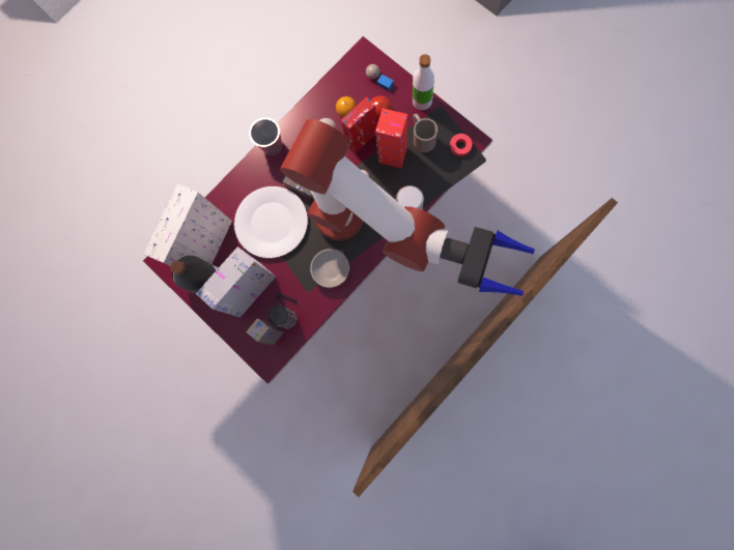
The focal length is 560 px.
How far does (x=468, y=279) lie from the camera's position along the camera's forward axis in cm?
121.4

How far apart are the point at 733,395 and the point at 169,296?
7.186 feet

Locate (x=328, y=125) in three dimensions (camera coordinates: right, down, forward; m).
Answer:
(-0.077, -0.297, 1.100)

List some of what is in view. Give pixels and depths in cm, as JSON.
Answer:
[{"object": "plate", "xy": [271, 222], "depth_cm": 163.4}, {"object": "box", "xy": [392, 138], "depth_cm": 143.8}, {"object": "can", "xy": [282, 317], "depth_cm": 145.4}]

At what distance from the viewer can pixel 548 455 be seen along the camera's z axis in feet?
6.776

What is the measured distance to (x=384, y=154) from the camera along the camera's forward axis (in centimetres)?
157.1

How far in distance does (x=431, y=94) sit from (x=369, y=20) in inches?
40.08

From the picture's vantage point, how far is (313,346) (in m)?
2.189

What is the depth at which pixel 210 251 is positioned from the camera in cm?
158.8

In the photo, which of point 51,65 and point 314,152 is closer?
point 314,152

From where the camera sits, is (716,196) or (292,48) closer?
(716,196)

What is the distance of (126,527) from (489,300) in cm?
162.7

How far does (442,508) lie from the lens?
6.761 feet

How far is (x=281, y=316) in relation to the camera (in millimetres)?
1454

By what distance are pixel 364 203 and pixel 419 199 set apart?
369mm

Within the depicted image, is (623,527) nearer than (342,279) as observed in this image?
No

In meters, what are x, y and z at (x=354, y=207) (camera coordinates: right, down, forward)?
(-0.028, -0.144, 1.181)

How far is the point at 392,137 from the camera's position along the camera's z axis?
1431 millimetres
